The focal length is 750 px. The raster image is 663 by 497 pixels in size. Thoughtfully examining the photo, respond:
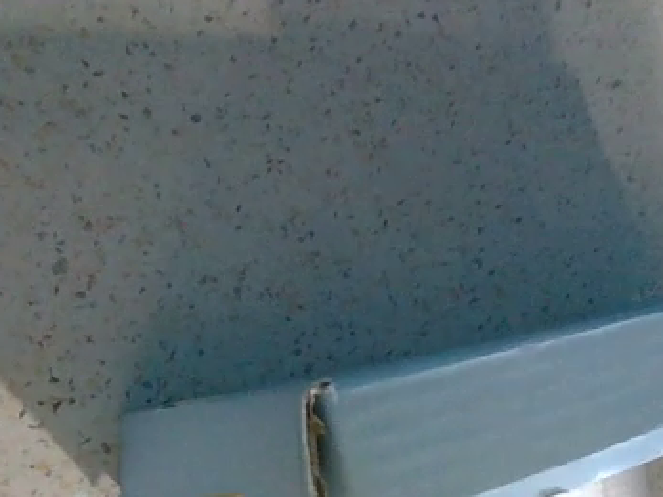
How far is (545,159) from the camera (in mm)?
314

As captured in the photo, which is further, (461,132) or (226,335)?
(461,132)

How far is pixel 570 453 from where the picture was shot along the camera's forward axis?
0.135m

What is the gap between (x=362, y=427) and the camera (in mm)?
115

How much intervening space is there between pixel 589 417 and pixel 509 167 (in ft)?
0.588

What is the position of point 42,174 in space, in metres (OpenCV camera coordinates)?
(-0.083, -0.021, 0.218)

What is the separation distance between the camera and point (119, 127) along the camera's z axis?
9.05 inches

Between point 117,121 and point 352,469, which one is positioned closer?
point 352,469

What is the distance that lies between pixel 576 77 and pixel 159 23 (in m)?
0.186

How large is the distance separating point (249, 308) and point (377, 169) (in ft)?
0.234

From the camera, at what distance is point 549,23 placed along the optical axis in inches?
12.70

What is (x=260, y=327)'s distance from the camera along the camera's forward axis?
0.246 meters

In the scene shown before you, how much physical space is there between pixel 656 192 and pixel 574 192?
0.055 metres

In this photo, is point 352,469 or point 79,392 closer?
point 352,469

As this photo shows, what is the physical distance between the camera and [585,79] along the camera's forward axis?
1.083 feet

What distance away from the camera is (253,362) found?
0.797ft

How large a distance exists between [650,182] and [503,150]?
0.092 m

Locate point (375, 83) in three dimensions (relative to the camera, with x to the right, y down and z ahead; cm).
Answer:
(1.7, -6.1, 27.6)

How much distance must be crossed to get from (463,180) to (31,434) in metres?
0.177

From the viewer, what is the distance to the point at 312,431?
0.377 feet

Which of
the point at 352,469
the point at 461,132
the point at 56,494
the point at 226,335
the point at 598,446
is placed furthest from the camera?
the point at 461,132

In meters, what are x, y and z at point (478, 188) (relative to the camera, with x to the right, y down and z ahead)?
(0.059, -0.024, 0.295)

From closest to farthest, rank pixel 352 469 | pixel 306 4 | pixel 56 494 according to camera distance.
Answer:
pixel 352 469 < pixel 56 494 < pixel 306 4
